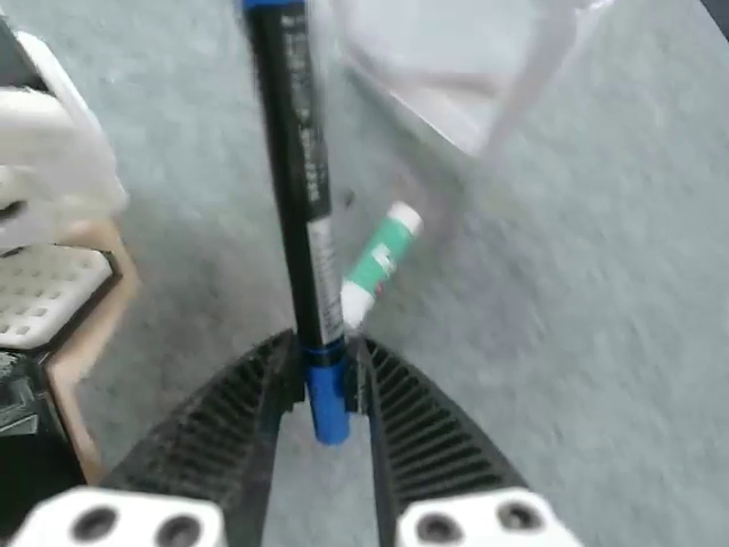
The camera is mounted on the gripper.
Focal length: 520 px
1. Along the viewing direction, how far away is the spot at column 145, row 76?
Looks like 312 millimetres.
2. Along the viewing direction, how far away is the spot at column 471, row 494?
Looks like 81 millimetres.
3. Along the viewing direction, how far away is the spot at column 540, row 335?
Looks like 315 millimetres.
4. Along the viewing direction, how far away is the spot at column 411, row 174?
Looks like 328 millimetres.
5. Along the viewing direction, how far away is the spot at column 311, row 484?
Looks like 271 millimetres.
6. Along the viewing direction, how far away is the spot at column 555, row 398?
Looks like 306 millimetres.
